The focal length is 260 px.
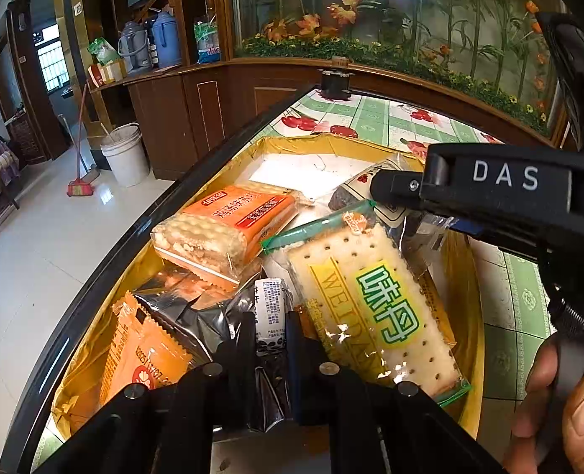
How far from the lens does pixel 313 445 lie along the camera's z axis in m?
0.097

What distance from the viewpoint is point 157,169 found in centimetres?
150.7

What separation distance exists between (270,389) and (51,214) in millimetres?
2296

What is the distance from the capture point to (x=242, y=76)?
43.68 inches

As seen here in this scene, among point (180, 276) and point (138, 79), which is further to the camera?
point (138, 79)

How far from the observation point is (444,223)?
0.121 metres

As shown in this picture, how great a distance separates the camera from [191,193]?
228 mm

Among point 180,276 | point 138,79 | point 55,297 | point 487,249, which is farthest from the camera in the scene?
point 138,79

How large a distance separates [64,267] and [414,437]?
1668mm

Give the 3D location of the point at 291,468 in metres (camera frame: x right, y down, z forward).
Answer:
(0.003, 0.114, 0.089)

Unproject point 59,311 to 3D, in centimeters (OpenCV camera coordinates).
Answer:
(-116.4, 35.9, 86.2)

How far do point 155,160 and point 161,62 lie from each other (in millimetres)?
657

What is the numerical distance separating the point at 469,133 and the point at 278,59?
94.8cm

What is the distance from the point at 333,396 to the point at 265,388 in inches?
1.68

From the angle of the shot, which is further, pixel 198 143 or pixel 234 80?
pixel 198 143

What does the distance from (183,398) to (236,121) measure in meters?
1.464

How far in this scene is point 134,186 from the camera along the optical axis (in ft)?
5.045

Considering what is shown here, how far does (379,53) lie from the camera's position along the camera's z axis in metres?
0.926

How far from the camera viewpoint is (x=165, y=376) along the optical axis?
0.077 m

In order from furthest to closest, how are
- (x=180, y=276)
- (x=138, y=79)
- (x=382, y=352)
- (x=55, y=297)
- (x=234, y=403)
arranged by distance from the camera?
(x=138, y=79)
(x=55, y=297)
(x=180, y=276)
(x=382, y=352)
(x=234, y=403)

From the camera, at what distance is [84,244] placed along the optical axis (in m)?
1.168

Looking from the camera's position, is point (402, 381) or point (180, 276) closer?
point (402, 381)

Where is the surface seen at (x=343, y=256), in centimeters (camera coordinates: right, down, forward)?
(2.3, 0.8, 11.6)
